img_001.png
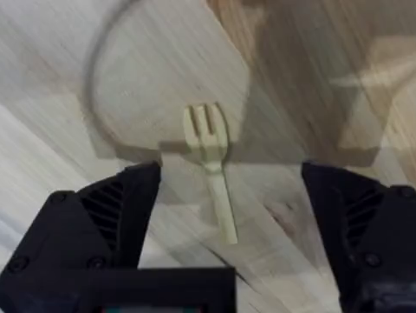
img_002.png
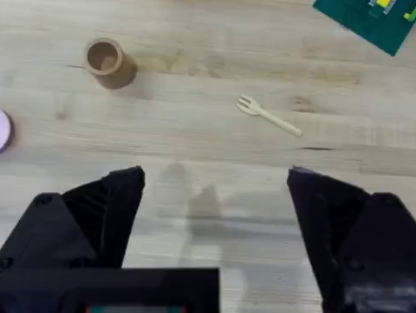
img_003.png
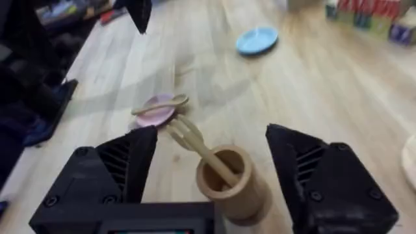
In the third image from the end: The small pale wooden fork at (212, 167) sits 20.1 centimeters from the camera.
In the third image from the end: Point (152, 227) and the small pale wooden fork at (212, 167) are 7.6 centimeters apart.
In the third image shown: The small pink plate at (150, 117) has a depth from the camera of 41.0 centimeters.
